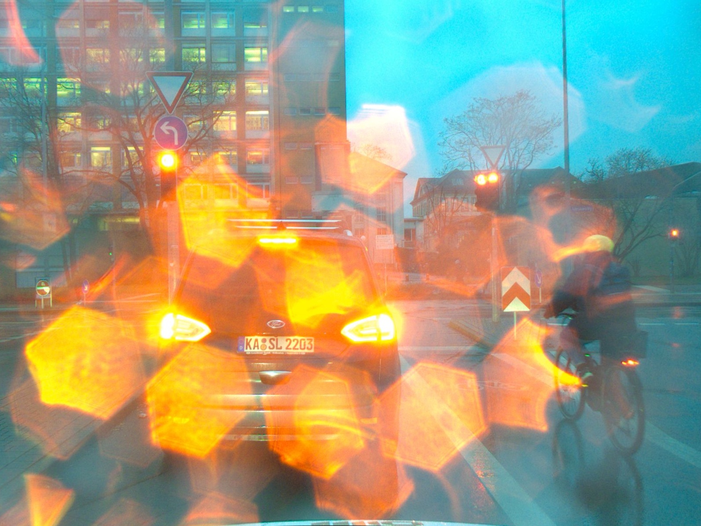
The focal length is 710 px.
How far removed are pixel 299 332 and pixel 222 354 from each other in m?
0.53

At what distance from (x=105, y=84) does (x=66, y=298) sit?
18354 mm

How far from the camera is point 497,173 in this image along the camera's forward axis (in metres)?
12.5

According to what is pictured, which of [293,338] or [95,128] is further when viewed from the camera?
[95,128]

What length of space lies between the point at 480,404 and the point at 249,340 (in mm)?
8547

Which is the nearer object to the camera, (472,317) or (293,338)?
(293,338)

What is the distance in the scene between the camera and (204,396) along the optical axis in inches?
181

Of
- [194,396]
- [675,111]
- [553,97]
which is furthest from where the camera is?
[553,97]

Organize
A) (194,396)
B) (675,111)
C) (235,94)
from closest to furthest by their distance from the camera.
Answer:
(194,396), (675,111), (235,94)

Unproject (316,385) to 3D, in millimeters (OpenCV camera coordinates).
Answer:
(-220, 764, 4651)

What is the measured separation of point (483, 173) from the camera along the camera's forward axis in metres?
15.6

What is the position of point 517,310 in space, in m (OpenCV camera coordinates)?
(2.93, 0.79, 12.54)

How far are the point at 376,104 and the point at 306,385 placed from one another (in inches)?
464

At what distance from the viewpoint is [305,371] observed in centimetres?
466

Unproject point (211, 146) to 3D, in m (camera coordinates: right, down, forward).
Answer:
(-2.49, -1.99, 12.65)

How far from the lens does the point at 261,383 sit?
4.68 meters

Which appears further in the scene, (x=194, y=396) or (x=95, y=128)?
(x=95, y=128)

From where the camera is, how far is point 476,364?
12.6 m

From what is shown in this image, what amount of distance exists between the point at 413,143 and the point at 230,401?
11846mm

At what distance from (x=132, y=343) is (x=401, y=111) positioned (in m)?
7.57

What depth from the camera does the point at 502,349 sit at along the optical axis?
12475 mm

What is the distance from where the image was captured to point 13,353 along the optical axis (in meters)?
27.4

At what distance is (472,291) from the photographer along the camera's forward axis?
41.6 ft
